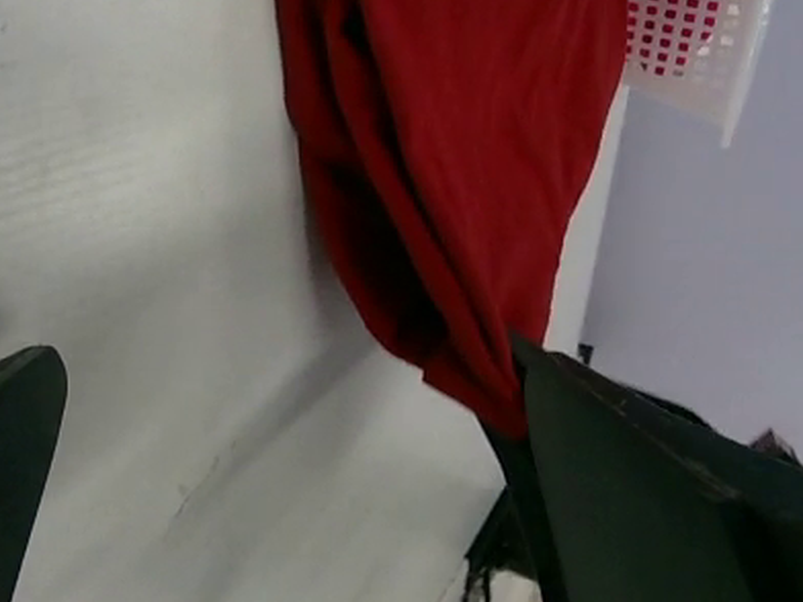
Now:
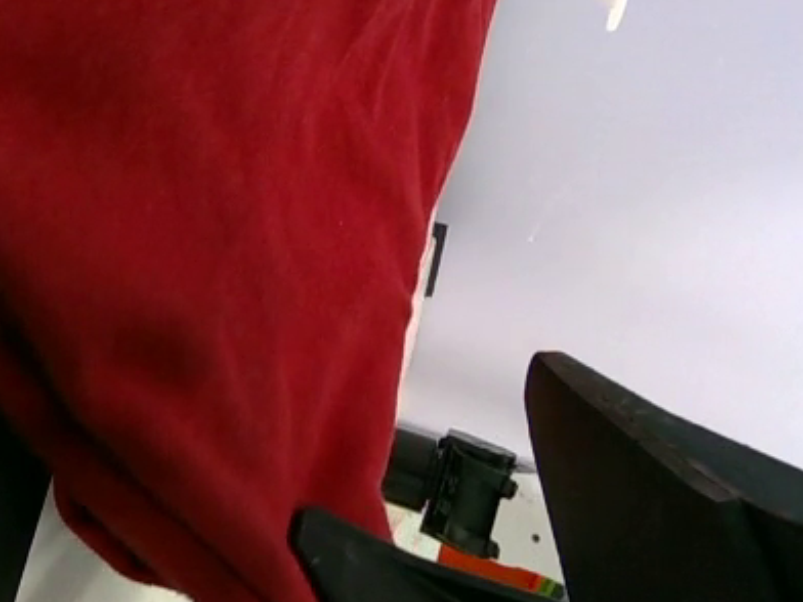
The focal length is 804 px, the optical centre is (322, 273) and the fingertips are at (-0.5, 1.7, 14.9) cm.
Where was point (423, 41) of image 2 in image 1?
[561, 87]
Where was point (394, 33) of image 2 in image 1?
[541, 68]
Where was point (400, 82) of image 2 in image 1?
[547, 106]
